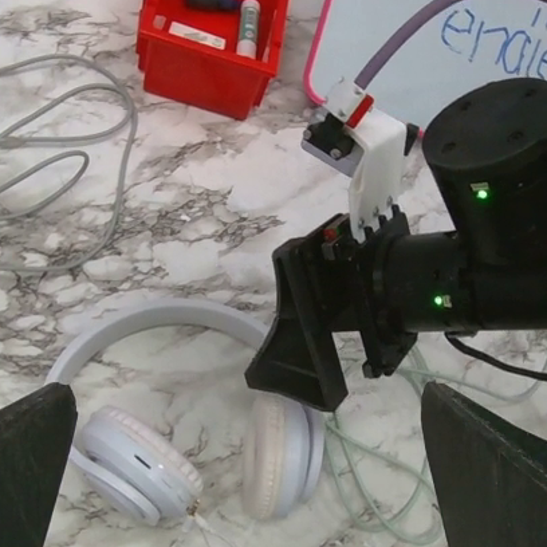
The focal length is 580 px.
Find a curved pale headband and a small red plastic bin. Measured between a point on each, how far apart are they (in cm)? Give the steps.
Curved pale headband: at (172, 311), depth ~ 47.3 cm
Small red plastic bin: at (200, 74), depth ~ 51.7 cm
Gap across the image ~ 21.4 cm
Depth gap = 51.7 - 47.3 = 4.4 cm
Total distance = sqrt(gap across the image**2 + depth gap**2) = sqrt(21.4**2 + 4.4**2) = 21.8 cm
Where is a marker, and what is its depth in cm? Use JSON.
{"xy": [251, 40], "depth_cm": 58.0}
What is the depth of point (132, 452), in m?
0.359
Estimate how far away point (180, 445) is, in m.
0.446
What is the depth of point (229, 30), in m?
0.595
